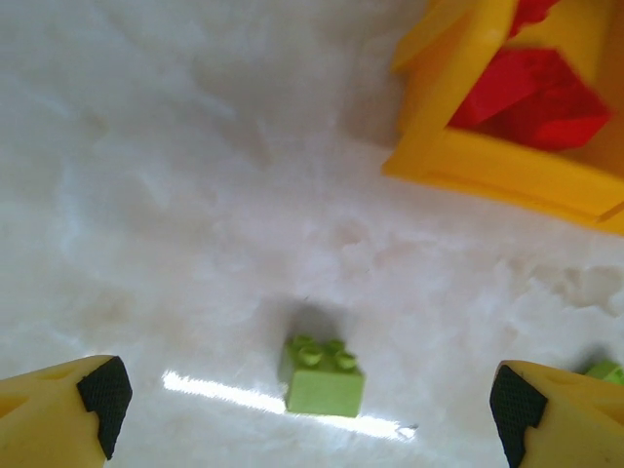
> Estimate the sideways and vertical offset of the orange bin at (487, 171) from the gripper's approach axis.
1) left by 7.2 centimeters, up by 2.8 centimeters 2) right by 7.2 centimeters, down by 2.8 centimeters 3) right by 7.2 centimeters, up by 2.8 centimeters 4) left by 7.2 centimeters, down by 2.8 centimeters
3)
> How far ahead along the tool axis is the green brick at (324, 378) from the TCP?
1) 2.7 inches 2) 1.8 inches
2)
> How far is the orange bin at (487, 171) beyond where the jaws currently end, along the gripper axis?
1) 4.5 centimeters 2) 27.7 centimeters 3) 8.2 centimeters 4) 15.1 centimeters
3)
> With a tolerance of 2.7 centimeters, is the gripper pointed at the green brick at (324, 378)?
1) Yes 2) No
2)
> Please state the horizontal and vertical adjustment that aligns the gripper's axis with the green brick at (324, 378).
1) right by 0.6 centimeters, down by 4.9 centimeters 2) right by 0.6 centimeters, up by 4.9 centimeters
1)
